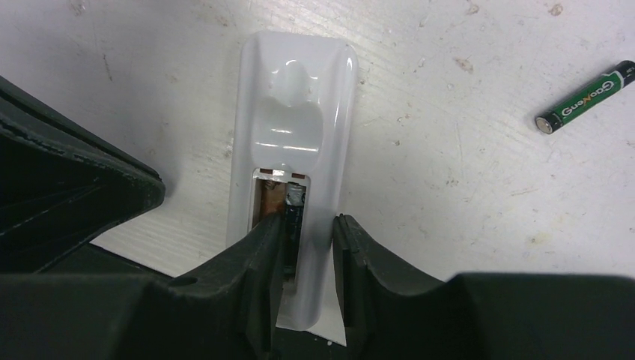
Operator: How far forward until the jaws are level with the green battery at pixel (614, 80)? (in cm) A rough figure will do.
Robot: 4cm
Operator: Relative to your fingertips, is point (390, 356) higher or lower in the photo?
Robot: lower
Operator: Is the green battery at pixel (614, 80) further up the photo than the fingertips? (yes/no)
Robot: yes
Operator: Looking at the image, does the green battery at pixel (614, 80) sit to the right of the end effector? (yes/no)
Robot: yes
